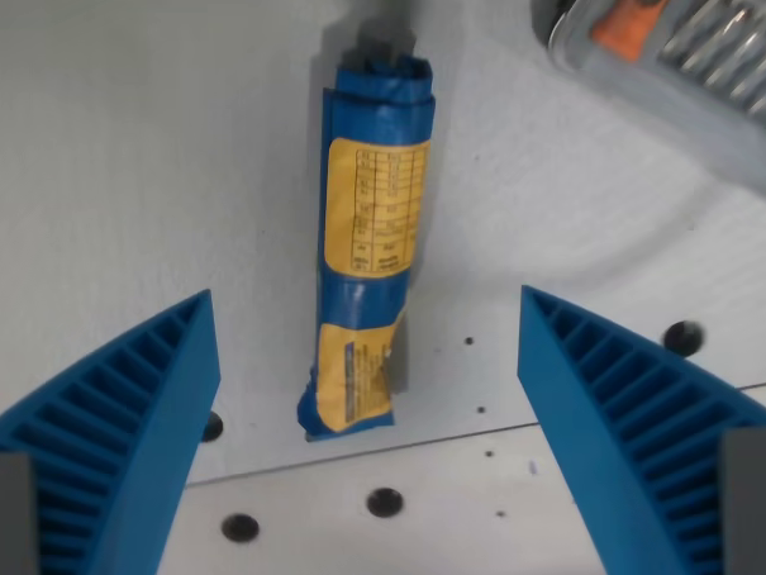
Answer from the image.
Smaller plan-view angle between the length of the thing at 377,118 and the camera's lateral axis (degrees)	84
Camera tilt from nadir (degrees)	27
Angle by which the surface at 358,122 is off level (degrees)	24
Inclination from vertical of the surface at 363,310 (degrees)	84
